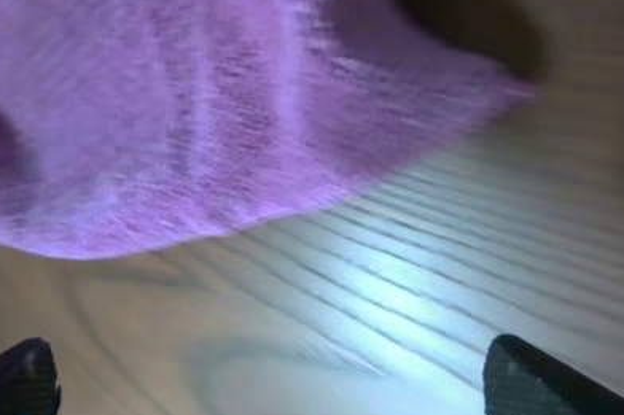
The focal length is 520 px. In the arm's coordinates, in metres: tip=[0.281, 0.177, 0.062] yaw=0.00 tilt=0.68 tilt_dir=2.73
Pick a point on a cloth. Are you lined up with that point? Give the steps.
Cloth: pixel (206, 78)
Going straight down, the gripper lands at: (414, 271)
Offset right in the picture ≈ -0.075 m
Offset up in the picture ≈ 0.057 m
Picture right, in the arm's axes = (cos(yaw), sin(yaw)) = (cos(0.00), sin(0.00)) = (1.000, 0.000)
Picture up, in the arm's axes = (-sin(yaw), cos(yaw)) = (0.000, 1.000)
Move = offset right * picture right + offset up * picture up = -0.075 * (1.000, 0.000) + 0.057 * (0.000, 1.000) = (-0.075, 0.057) m
Target = tip + move = (0.281, 0.177) + (-0.075, 0.057) = (0.206, 0.234) m
Length of the move = sqrt((-0.075)^2 + 0.057^2) = 0.094 m
Lined up (within 0.02 m)? 0.094 >= 0.02, so no
